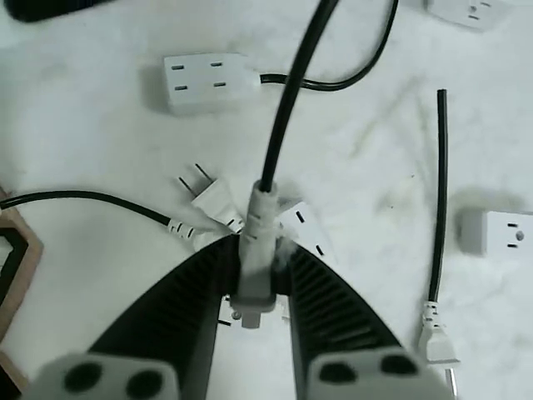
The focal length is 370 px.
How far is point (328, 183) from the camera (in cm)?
23.2
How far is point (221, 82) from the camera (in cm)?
22.5
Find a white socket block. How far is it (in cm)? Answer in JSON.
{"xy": [306, 227], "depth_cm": 20.7}
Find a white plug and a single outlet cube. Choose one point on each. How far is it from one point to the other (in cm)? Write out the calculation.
White plug: at (260, 217), depth ≈ 11.9 cm
Single outlet cube: at (498, 232), depth ≈ 21.7 cm
Difference in the image plane ≈ 13.4 cm
Depth difference = 21.7 - 11.9 = 9.8 cm
Distance = sqrt(difference in the image plane^2 + depth difference^2) = sqrt(13.4^2 + 9.8^2) = 16.6 cm
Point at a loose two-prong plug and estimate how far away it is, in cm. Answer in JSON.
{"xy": [206, 198], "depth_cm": 21.1}
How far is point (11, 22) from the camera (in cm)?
22.0
